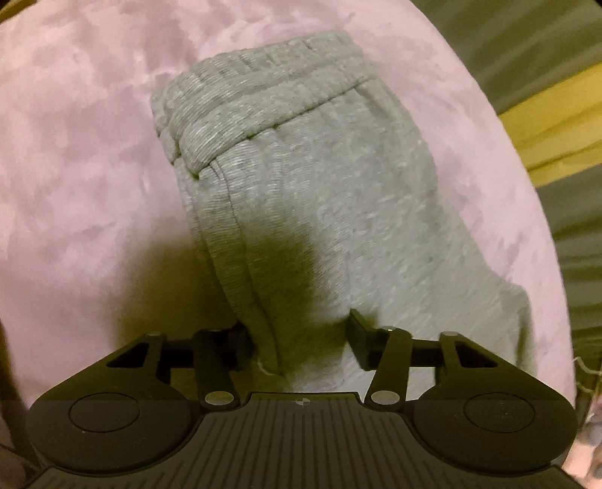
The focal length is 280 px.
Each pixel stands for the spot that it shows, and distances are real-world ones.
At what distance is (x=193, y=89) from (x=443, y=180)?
0.722ft

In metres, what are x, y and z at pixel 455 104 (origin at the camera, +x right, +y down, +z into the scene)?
(0.179, -0.173, 0.264)

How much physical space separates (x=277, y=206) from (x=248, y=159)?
0.03m

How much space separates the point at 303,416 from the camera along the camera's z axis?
0.06 meters

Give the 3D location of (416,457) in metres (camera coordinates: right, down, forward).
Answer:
(0.022, 0.040, 0.042)

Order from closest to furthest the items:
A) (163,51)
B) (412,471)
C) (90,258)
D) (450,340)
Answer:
(412,471) → (450,340) → (90,258) → (163,51)

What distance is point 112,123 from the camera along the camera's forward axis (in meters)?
0.13

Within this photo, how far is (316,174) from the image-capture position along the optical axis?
0.14 metres

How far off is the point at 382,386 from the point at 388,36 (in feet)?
1.09

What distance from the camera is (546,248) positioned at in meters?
0.33

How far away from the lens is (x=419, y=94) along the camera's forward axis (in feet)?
0.79

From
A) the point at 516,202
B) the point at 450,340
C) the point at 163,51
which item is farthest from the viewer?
the point at 516,202

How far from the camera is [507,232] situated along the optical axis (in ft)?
0.90

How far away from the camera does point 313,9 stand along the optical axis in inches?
7.95

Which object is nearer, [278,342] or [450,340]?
[450,340]

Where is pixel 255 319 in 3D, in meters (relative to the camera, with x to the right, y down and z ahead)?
(-0.021, 0.030, 0.126)

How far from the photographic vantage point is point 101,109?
0.429ft

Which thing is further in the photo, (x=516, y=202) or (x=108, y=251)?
(x=516, y=202)

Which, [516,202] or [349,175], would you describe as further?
[516,202]

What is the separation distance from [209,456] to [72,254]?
5.28 inches

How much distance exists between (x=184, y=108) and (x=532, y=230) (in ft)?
1.44

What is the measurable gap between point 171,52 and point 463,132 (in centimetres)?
29.7

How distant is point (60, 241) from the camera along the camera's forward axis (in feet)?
0.37
